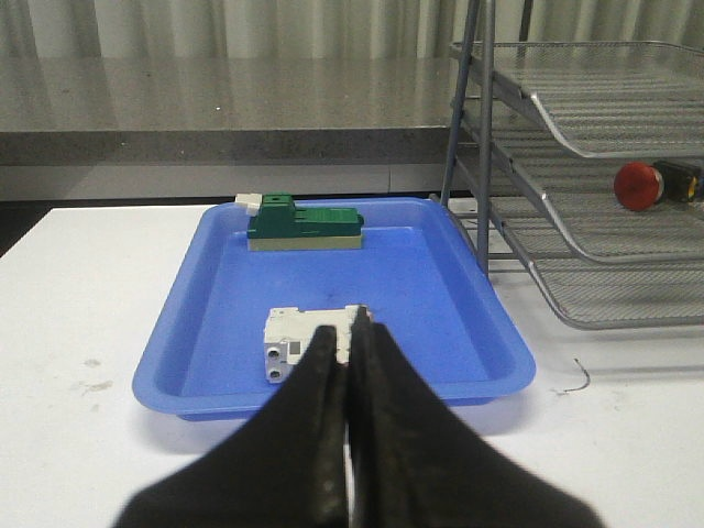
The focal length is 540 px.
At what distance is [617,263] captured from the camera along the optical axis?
0.347m

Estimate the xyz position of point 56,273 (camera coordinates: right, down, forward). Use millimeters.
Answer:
(-282, 32, 518)

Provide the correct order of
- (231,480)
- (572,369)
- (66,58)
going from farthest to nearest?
(66,58)
(572,369)
(231,480)

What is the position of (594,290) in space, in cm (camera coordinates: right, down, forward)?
(21.3, 4.5, 47.7)

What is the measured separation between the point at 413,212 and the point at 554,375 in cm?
26.1

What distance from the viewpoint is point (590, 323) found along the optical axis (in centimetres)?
37.8

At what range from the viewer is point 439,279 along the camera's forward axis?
503 mm

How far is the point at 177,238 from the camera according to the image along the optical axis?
1.935ft

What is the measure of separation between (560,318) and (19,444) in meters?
0.359

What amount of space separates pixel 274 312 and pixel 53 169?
0.415 m

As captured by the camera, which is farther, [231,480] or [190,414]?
[190,414]

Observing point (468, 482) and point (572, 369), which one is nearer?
point (468, 482)

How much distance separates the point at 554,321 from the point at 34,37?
1.193 m

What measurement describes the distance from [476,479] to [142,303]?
45.5cm

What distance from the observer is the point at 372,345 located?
10.4cm

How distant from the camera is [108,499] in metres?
0.297

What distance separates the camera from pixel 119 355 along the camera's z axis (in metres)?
0.406

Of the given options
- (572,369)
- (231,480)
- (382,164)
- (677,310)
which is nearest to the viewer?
(231,480)

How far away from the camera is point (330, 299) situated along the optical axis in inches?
18.66

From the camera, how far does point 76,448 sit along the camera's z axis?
1.077 feet

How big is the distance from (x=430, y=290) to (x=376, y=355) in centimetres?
39.2

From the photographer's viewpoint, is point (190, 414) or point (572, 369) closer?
point (190, 414)

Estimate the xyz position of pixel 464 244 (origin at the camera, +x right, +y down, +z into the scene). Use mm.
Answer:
(106, 5, 509)
